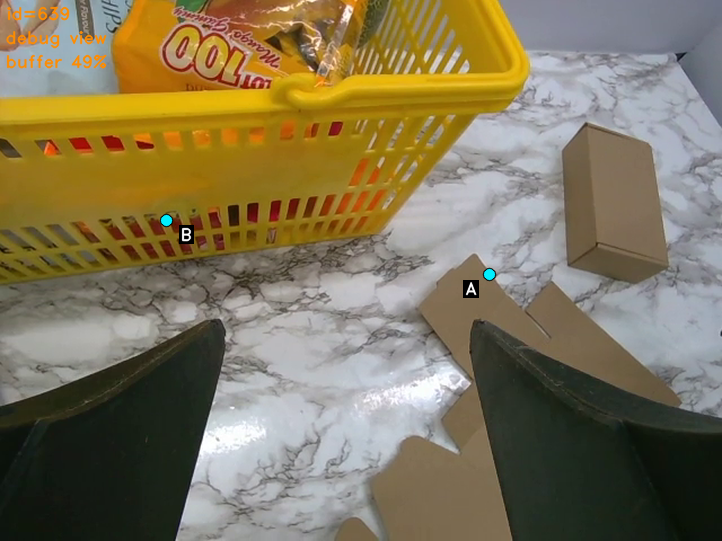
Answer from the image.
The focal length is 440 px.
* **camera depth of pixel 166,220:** 33.4 cm.
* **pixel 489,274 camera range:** 47.0 cm.
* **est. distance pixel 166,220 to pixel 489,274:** 31.6 cm.
